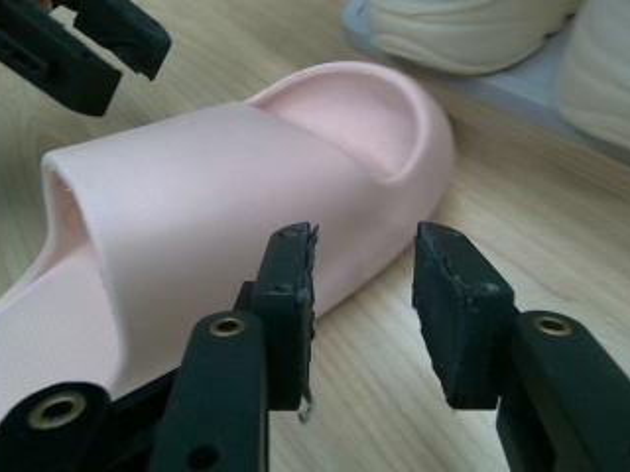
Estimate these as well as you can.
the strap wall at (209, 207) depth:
13cm
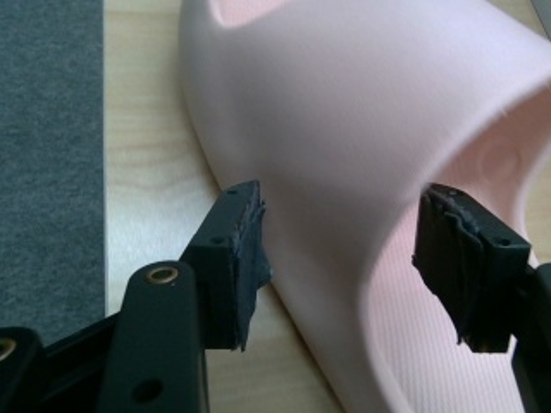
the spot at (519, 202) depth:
16cm
